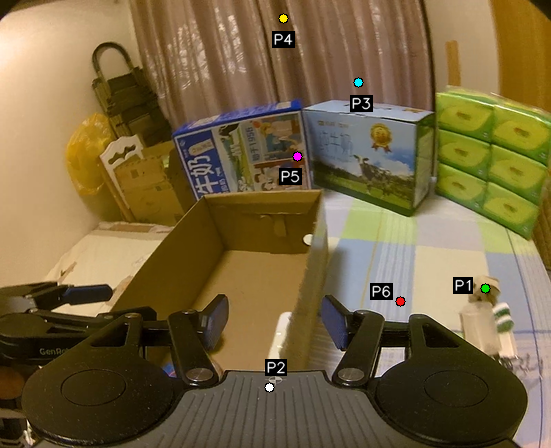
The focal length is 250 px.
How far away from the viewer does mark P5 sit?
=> Its depth is about 51.5cm.
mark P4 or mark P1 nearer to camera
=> Mark P1 is the nearer one.
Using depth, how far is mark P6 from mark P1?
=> Best guess: 13.5cm.
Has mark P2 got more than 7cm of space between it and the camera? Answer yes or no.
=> no
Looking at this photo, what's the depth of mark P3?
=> Maybe 114.1cm.
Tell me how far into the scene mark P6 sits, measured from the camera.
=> Mark P6 sits about 34.1cm away.
